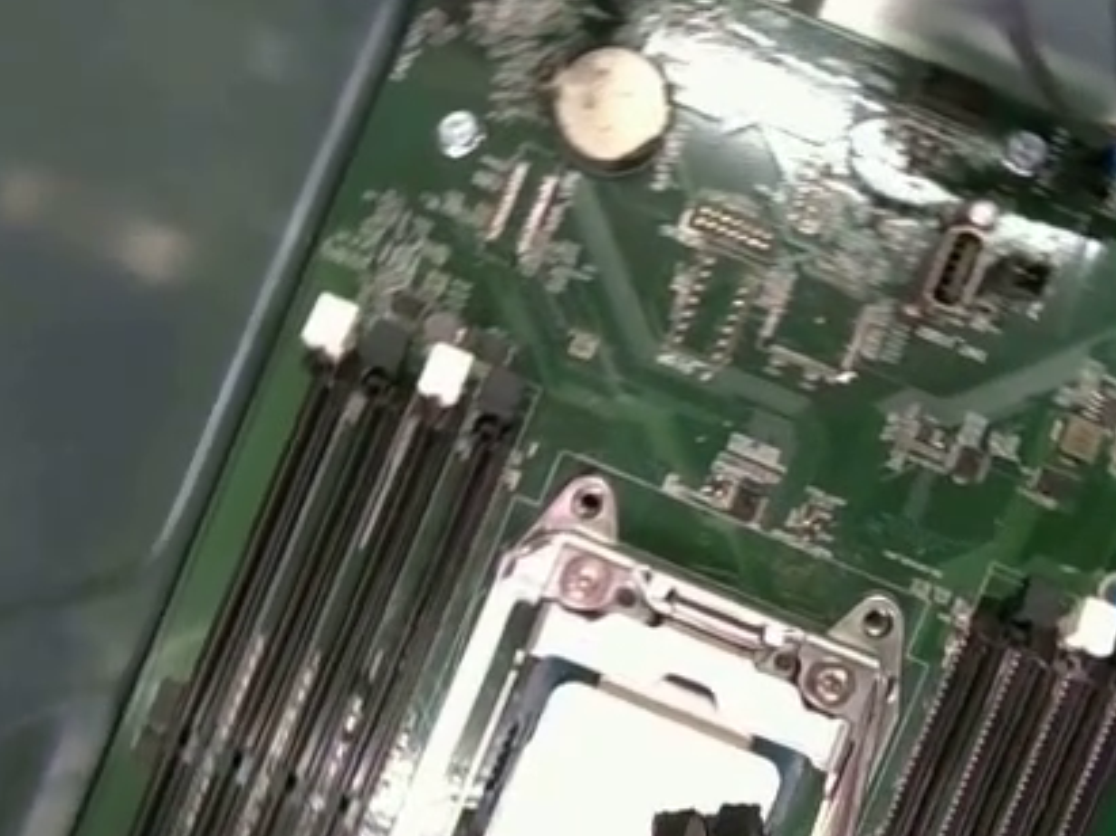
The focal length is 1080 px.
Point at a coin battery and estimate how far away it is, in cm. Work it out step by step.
Pixel: (612, 101)
Edges: (610, 47), (610, 166)
Size in the image = 166 − 47 = 119 px
Actual size ≈ 2.1 cm
Distance = focal length × actual size / size in the image = 1080 × 2.1 / 119 = 19.1 cm
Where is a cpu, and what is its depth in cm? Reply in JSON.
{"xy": [596, 777], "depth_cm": 18.5}
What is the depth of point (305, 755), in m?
0.192
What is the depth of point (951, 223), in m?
0.185
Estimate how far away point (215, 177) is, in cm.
15.2
